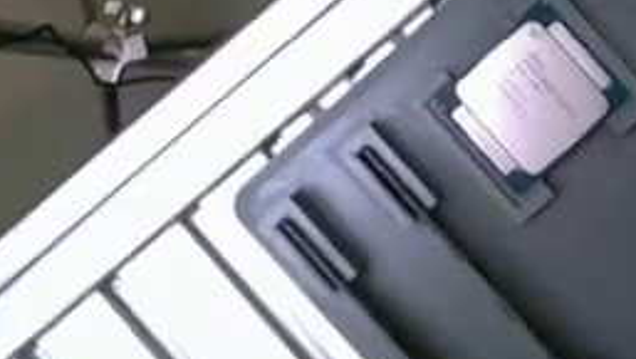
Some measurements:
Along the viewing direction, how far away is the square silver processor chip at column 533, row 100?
12.9 in.
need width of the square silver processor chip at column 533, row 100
1.9 in.
